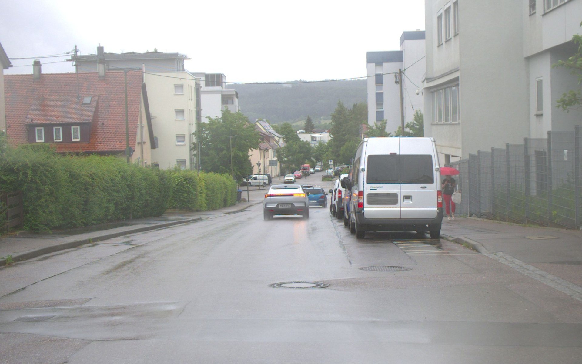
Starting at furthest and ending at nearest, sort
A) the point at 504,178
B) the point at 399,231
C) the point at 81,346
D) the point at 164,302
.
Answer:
1. the point at 504,178
2. the point at 399,231
3. the point at 164,302
4. the point at 81,346

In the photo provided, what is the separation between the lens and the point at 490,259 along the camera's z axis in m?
17.2

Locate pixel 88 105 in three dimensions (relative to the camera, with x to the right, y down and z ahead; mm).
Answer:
(-13160, -4755, 68320)

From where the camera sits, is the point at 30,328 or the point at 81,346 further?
the point at 30,328

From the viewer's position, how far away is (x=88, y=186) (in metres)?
31.7

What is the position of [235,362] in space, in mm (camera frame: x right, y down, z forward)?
(-417, 1427, 8098)

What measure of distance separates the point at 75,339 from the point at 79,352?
721 mm

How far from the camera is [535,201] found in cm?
2647

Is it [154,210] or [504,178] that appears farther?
[154,210]

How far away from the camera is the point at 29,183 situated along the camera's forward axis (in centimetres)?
2802

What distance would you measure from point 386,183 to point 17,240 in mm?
9022

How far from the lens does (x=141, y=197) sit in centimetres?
4144

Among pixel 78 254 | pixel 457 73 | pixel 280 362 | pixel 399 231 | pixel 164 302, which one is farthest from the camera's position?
pixel 457 73

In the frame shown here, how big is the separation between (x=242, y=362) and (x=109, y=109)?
61765 mm

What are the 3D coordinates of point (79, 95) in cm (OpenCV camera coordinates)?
(-1404, -550, 6970)

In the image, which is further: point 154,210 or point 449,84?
point 449,84

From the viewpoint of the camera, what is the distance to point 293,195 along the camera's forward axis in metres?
44.3

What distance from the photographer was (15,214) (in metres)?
25.1

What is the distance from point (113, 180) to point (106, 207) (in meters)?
1.64

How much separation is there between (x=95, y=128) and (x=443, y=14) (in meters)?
23.8

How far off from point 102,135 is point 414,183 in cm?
4671

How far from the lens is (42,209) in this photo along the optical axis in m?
28.1

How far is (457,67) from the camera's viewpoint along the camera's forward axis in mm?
52151
